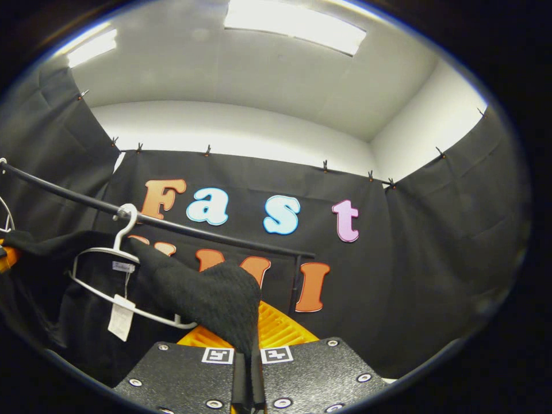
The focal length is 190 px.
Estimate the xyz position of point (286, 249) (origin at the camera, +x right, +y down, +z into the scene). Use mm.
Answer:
(26, 112, 416)

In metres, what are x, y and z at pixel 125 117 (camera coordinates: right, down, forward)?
(-1.904, -1.421, 1.539)

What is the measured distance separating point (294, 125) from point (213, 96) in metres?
1.159

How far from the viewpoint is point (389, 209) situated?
3.620 feet

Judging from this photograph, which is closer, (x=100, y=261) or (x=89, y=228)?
(x=100, y=261)

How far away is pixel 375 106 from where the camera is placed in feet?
6.549

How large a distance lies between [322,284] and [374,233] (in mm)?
447

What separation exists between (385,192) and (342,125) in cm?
189.4

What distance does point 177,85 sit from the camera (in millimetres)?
1594

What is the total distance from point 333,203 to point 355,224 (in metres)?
0.186

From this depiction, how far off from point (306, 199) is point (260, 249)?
68.0cm

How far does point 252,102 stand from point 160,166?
5.999 feet

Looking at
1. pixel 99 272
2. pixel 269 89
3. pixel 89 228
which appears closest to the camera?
pixel 99 272

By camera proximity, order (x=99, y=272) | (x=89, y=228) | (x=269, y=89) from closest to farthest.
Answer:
(x=99, y=272), (x=89, y=228), (x=269, y=89)

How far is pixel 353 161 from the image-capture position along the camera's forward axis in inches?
91.15

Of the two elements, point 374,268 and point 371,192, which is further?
point 371,192

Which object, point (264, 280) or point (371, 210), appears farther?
point (371, 210)

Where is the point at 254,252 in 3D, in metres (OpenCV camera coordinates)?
(-0.099, 0.247, 0.857)

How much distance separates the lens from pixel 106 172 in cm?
83.7

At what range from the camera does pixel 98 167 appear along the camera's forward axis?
749 mm

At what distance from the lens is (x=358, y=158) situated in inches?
94.00

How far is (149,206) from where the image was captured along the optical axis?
0.885 meters

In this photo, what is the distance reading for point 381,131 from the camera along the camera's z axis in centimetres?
246.1
